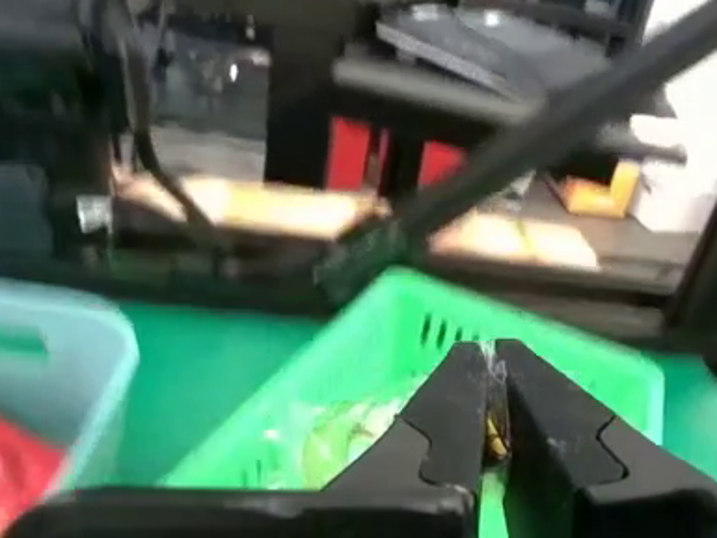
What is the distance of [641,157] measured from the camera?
53.6 centimetres

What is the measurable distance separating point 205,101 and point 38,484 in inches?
110.42

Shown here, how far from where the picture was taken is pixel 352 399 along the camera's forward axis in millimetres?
227

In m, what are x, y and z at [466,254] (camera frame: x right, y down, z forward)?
(0.067, -0.009, 0.369)

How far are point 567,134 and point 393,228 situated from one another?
8.9cm

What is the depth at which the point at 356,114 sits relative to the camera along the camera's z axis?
0.61 meters

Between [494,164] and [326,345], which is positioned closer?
[326,345]

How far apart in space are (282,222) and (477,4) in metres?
0.61

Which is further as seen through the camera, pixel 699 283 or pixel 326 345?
pixel 699 283

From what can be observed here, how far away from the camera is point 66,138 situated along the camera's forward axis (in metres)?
0.28

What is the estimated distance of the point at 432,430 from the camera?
0.230ft

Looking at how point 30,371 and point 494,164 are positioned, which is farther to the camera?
point 494,164

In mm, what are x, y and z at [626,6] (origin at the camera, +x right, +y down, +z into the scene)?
(1408, -1378, 3028)

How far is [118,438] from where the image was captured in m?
0.18

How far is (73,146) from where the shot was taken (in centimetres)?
27.9

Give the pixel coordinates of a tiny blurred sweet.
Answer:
(498, 434)

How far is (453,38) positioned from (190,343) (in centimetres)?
46.5

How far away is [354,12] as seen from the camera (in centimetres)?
57.1
